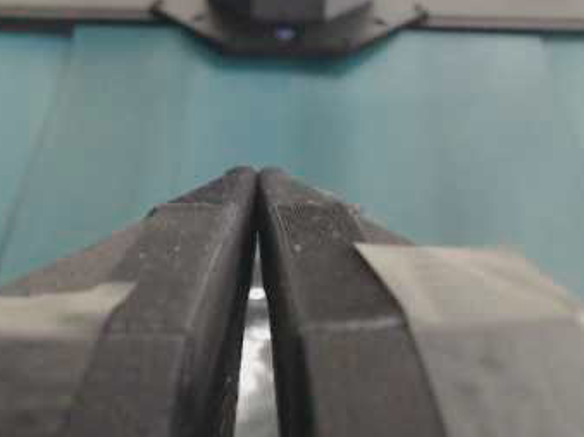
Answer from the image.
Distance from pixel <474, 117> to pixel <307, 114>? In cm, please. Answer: About 11.1 centimeters apart.
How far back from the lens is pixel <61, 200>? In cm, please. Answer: Roughly 63.6 centimeters from the viewpoint.
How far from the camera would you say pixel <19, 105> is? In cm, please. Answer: Roughly 72.8 centimeters.
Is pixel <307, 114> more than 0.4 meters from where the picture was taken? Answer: yes
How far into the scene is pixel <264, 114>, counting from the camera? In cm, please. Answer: 72.3 centimeters from the camera.
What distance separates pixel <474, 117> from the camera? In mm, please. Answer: Roughly 724 millimeters.
